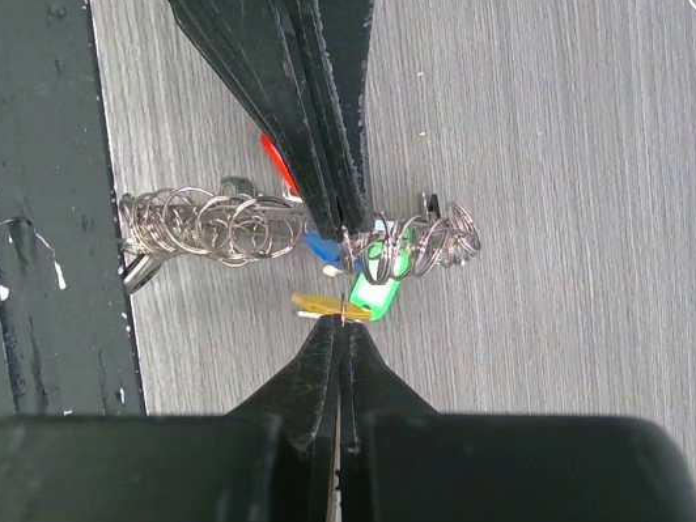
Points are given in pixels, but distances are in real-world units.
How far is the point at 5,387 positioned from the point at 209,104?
7.01 inches

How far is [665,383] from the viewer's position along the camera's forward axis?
1.144 feet

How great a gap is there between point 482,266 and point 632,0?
199 millimetres

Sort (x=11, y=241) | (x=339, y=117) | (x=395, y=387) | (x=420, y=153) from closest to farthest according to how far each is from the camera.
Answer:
(x=395, y=387) < (x=339, y=117) < (x=11, y=241) < (x=420, y=153)

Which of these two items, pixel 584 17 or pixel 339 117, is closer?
pixel 339 117

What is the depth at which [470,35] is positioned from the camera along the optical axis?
0.304 meters

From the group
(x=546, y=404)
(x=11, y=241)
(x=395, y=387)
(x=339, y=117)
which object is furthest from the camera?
(x=546, y=404)

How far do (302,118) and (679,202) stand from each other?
0.330 m

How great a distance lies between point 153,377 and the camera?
0.273 metres

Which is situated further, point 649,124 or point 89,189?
point 649,124

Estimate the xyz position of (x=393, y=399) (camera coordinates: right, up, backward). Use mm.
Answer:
(8, -23, -86)

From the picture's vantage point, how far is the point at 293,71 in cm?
10.4

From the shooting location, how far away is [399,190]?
0.299 meters

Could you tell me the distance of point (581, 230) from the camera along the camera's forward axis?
0.328 meters

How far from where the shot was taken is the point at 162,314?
273 millimetres

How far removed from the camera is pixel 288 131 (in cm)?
11.3

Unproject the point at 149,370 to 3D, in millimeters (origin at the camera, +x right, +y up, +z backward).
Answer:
(-106, -59, -273)

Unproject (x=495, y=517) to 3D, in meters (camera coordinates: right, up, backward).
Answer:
(0.009, -0.015, -0.030)

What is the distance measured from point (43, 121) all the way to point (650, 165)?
362mm

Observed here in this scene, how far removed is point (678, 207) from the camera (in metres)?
0.344

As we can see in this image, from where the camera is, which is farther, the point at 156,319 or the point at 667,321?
the point at 667,321

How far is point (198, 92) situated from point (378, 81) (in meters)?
0.100

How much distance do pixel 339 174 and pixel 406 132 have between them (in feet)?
0.612
